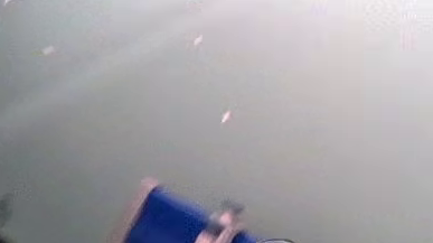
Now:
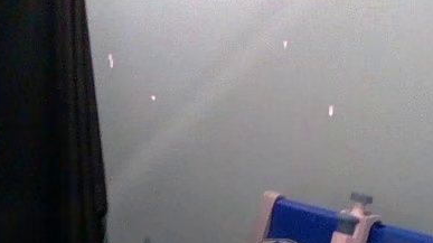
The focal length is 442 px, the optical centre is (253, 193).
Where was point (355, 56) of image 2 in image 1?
[257, 73]
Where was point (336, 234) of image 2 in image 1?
[203, 233]
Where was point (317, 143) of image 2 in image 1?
[204, 144]
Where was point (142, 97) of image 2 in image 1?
[33, 46]
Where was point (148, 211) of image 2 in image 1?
[12, 167]
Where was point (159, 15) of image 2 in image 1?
out of view
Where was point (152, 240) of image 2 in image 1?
[11, 199]
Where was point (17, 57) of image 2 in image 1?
out of view
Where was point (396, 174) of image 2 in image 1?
[269, 190]
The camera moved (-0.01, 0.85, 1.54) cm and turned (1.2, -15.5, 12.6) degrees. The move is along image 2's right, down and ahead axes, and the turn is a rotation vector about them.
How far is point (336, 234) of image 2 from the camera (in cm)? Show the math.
Match in image 1: (203, 233)
Lens distortion: small
Corrected for the turn = (203, 233) rotated by (-1.2, 15.5, -12.6) degrees = (334, 240)
Disparity in y = 240 − 234 = 6 px, too small to triangulate
Depth by eye ≈ 36.4 cm
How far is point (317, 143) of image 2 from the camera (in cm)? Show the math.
Match in image 1: (204, 144)
Lens distortion: small
Corrected for the turn = (204, 144) rotated by (-1.2, 15.5, -12.6) degrees = (315, 152)
Disparity in y = 152 − 143 = 9 px, too small to triangulate
Depth by eye ≈ 55.7 cm
